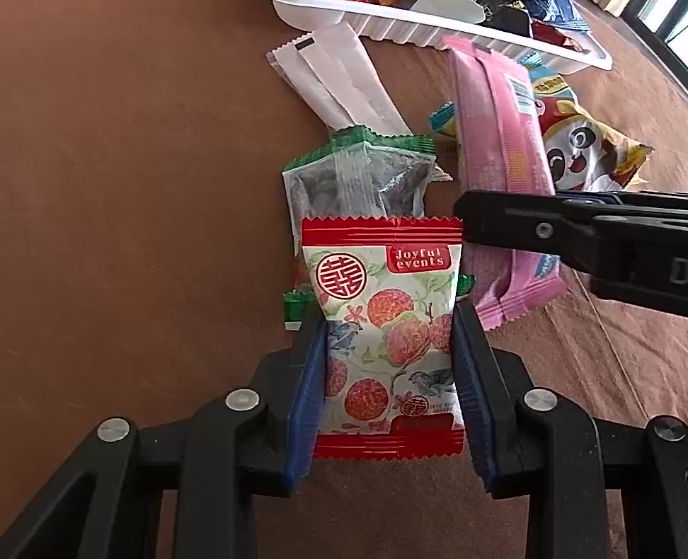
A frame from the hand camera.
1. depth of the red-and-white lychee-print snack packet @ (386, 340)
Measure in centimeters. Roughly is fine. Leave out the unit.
12
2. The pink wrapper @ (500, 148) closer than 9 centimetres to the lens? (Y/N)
N
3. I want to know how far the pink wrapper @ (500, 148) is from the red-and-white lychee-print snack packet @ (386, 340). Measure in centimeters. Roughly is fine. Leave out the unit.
9
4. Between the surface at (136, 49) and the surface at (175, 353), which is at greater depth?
surface at (136, 49)
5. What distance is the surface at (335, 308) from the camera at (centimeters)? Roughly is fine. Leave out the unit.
12
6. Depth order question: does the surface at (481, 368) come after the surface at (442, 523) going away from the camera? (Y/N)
N
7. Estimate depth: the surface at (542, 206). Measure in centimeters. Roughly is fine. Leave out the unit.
13
